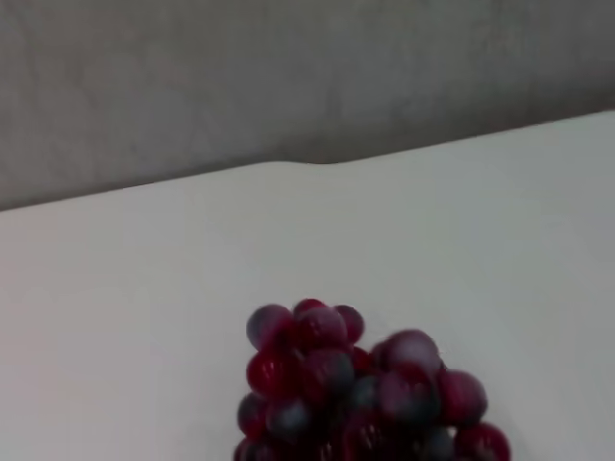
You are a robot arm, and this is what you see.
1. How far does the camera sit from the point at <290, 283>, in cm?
about 32.5 cm
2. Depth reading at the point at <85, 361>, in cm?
about 29.3 cm
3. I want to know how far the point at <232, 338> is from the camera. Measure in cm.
about 29.6 cm
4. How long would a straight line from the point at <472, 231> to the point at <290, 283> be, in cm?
about 11.4 cm
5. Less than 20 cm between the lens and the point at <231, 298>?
nope
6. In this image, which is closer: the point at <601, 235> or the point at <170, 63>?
the point at <601, 235>
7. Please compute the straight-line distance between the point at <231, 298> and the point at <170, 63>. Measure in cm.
about 17.2 cm
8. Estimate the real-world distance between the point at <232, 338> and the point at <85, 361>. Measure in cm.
about 7.3 cm
